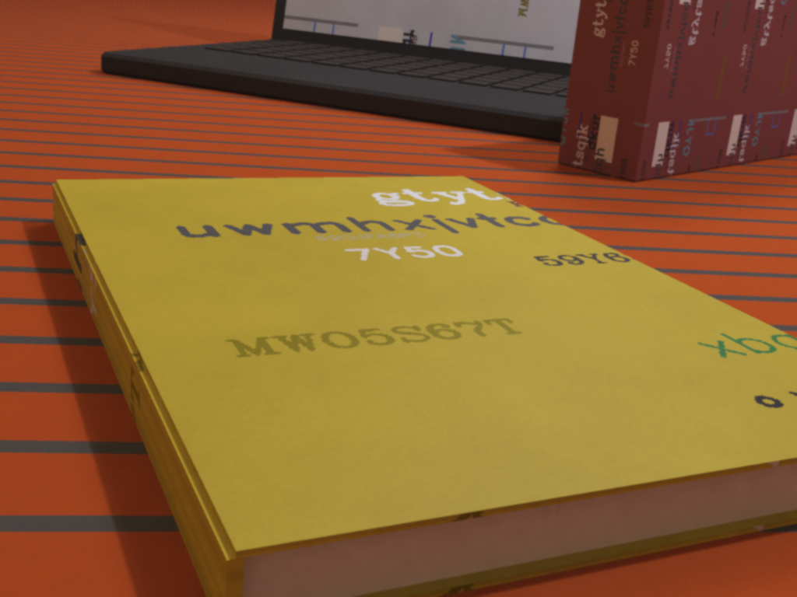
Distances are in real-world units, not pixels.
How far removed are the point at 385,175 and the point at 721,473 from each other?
0.24 m

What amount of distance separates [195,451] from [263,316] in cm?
5.3

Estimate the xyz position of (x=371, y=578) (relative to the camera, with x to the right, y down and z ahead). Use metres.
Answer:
(-0.003, 0.035, 0.122)

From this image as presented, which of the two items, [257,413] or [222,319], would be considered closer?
[257,413]

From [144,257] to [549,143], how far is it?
293mm

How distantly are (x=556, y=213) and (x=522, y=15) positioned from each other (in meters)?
0.37

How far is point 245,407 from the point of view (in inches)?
5.71

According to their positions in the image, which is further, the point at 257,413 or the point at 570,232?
the point at 570,232

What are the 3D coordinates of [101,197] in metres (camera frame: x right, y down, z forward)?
(-0.076, -0.026, 0.253)

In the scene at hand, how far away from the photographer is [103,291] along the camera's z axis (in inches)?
7.48

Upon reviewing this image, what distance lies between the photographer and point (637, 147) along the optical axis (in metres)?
0.39

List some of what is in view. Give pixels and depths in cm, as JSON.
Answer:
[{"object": "laptop", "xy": [393, 61], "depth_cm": 63.9}]

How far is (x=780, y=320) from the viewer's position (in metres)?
0.24

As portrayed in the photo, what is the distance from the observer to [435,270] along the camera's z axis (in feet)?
0.72

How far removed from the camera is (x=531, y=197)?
35.1 centimetres

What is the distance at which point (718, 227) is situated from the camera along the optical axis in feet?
1.09

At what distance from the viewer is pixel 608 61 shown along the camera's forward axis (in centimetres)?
39.2

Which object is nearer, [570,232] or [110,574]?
[110,574]
